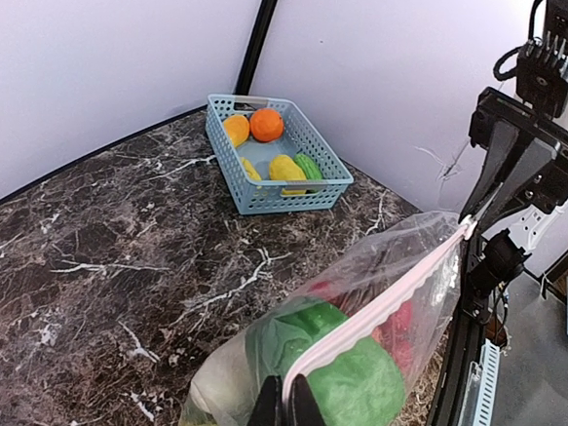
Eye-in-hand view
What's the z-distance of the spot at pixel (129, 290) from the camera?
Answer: The depth is 0.396 m.
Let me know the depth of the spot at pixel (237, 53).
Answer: About 0.809 m from the camera.
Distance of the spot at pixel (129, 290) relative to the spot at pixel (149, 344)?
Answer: roughly 0.081 m
